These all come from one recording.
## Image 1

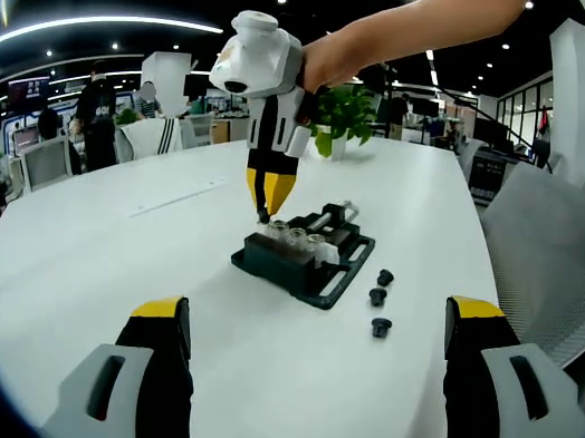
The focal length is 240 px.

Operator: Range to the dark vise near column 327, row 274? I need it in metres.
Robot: Roughly 0.253m.
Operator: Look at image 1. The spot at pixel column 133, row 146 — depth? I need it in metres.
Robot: Roughly 0.847m.
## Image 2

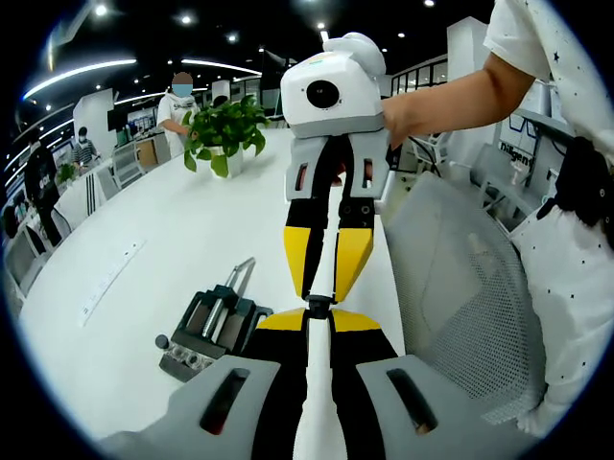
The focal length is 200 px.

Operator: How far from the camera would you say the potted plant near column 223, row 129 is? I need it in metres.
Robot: Roughly 0.578m.
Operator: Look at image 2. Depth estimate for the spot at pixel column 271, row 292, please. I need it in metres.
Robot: Roughly 0.301m.
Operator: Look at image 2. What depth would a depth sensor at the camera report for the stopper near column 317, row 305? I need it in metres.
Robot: Roughly 0.120m.
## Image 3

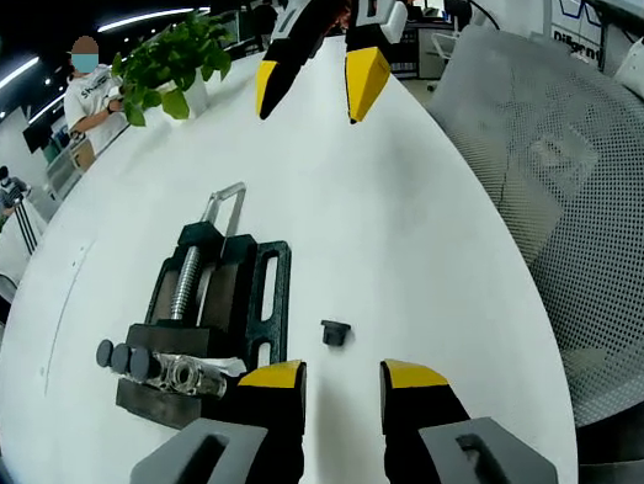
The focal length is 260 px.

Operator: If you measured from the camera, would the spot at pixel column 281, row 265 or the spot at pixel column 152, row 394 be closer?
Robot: The spot at pixel column 152, row 394.
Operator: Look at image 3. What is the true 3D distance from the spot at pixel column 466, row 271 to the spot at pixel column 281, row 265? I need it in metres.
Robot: Roughly 0.138m.
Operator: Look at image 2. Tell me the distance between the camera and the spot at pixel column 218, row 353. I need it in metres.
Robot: Roughly 0.173m.
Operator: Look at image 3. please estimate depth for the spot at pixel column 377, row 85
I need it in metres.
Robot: Roughly 0.140m.
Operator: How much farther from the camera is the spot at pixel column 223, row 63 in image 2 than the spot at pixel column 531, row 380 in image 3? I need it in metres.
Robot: 3.935m.
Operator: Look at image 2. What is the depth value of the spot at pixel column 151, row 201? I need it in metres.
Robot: Roughly 0.561m.
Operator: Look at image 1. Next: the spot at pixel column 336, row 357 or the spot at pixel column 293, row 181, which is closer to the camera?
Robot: The spot at pixel column 336, row 357.
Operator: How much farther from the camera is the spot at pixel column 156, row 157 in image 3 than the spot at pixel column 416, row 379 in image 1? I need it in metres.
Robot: 0.317m.
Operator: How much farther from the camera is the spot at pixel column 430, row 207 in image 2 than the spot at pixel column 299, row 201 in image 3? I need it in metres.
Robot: 0.068m.
